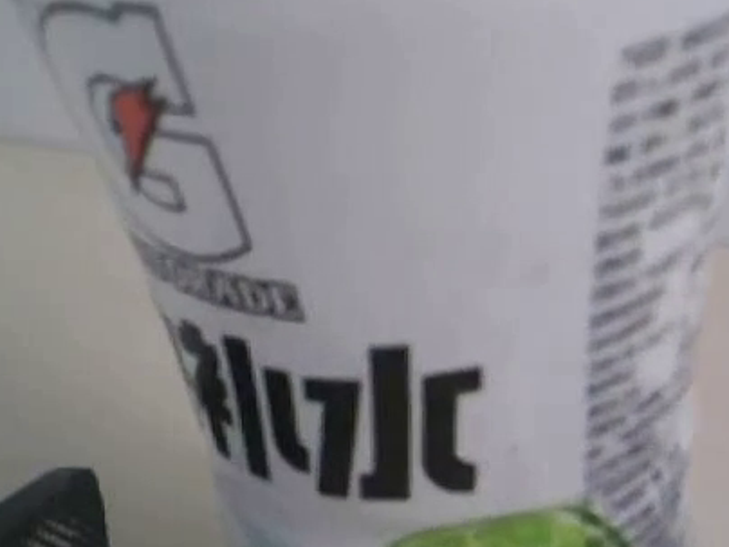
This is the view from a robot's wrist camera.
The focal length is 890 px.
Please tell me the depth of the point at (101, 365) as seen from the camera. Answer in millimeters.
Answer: 293 mm
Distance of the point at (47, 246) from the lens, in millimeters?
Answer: 376 mm
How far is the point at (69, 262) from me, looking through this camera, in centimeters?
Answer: 36.1 cm
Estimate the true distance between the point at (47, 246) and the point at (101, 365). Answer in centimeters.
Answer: 10.3 cm
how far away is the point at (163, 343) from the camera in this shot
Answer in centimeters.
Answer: 29.9 cm
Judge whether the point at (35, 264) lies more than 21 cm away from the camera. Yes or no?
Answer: yes
